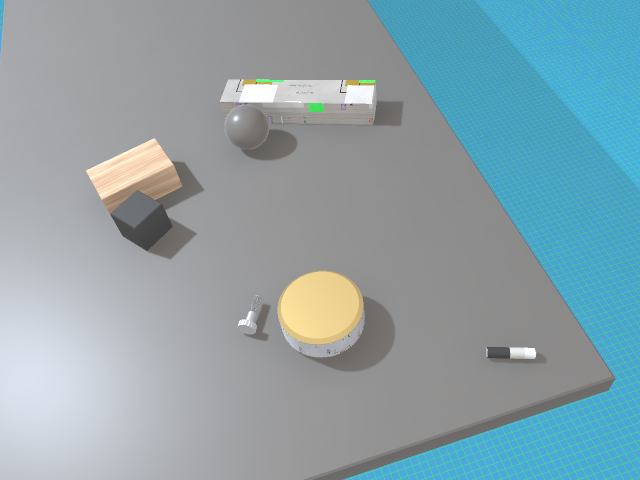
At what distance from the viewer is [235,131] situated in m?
0.765

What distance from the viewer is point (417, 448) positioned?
555 millimetres

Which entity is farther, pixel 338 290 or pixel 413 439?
pixel 338 290

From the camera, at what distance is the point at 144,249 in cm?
71.6

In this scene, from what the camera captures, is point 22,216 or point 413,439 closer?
point 413,439

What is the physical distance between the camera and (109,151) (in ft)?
2.729

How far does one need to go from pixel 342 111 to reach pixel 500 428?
90.1 centimetres

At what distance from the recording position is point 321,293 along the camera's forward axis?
61.3 centimetres

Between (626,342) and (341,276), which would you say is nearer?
(341,276)

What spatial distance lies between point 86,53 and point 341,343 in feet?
2.233

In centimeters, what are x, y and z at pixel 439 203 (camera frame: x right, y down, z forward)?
(13.8, -4.2, 71.3)

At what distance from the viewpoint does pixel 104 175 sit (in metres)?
0.745

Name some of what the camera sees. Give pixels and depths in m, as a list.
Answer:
- can [321, 313]: 0.598 m
- ball [246, 127]: 0.761 m

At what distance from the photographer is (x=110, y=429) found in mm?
586

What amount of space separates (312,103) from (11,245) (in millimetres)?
407

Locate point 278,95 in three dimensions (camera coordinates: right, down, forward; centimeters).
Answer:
(-5.4, -18.9, 80.8)

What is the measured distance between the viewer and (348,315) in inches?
23.37

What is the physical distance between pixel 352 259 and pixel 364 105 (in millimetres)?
219
